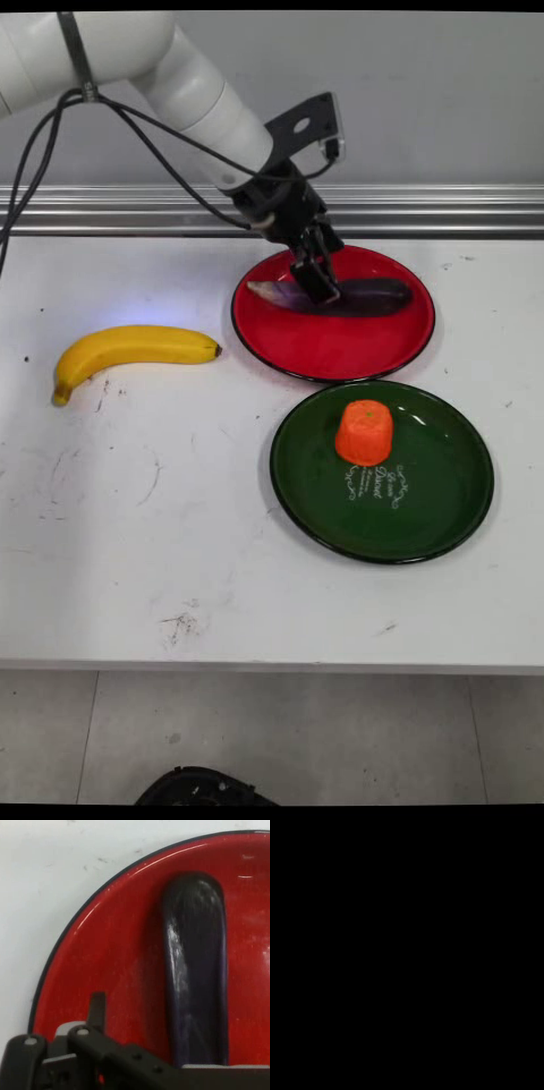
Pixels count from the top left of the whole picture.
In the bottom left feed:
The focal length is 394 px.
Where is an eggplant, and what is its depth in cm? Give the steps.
Pixel: (195, 946)
Opposite edges: (166, 971), (227, 967)
Apparent span = sqrt((227 - 166)^2 + (971 - 967)^2) = 61 px
True span: about 3.5 cm
Depth = focal length * true span / apparent span = 394 * 3.5 / 61 = 22.6 cm
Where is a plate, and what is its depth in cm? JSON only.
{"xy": [107, 946], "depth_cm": 25.3}
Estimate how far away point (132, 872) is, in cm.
24.8
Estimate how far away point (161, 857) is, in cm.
24.7
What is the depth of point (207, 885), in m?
0.237
